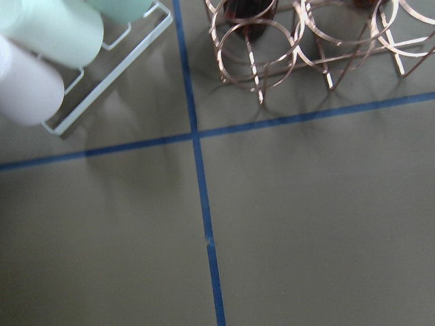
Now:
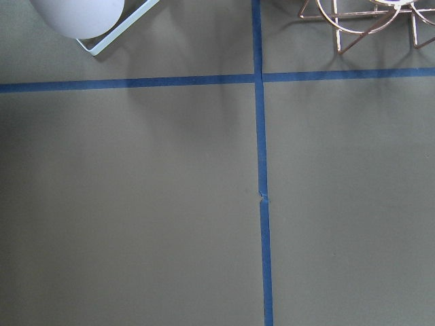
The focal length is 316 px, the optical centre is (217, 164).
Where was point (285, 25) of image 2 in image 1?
[214, 89]
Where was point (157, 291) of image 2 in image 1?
out of view
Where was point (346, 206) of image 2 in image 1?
[289, 242]
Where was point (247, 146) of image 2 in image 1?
[191, 196]
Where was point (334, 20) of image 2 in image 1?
[254, 78]
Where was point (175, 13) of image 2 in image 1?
[122, 92]
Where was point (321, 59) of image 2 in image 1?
[248, 112]
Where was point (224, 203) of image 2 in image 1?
[174, 251]
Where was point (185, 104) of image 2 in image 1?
[134, 166]
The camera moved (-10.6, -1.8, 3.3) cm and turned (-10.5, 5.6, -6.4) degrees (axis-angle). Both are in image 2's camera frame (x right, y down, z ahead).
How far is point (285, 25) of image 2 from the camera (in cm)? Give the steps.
In image 1: (214, 89)
Lens distortion: small
Without the rotation = (214, 89) rotated by (10.5, -5.6, 6.4) degrees = (194, 22)
Shift in x = 194 - 285 = -91 px
Pixels from centre = 194 - 217 = -23 px
Depth = (focal length * move right - pixels from centre * move ahead) / shift = (316 * (-10.6) - (-23) * 3.3) / (-91) = (-3349.6 - (-75.9)) / (-91) = -3273.7 / (-91) = 36.0 cm
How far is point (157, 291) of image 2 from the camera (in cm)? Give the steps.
In image 1: out of view, so can't triangulate
Depth by eye ≈ 36.0 cm
